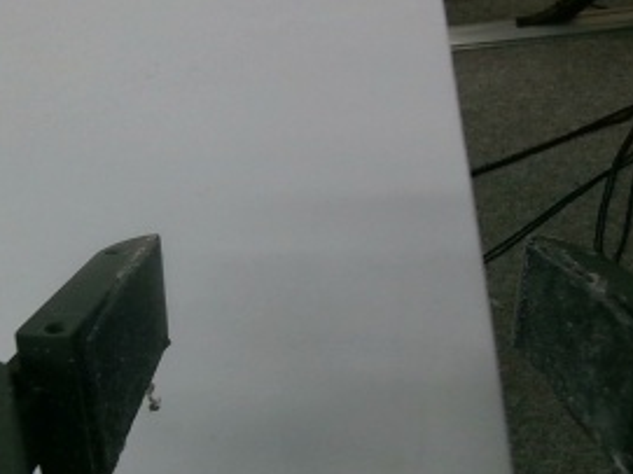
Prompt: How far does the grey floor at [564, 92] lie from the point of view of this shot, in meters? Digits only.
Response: 1.222

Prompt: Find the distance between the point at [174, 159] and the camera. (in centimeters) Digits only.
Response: 18.3

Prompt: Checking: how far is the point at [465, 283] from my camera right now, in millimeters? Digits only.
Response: 136

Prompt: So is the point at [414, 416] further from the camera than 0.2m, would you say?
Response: No

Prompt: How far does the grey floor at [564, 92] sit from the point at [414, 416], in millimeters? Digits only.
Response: 1299

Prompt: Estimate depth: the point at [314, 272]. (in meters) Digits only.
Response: 0.145

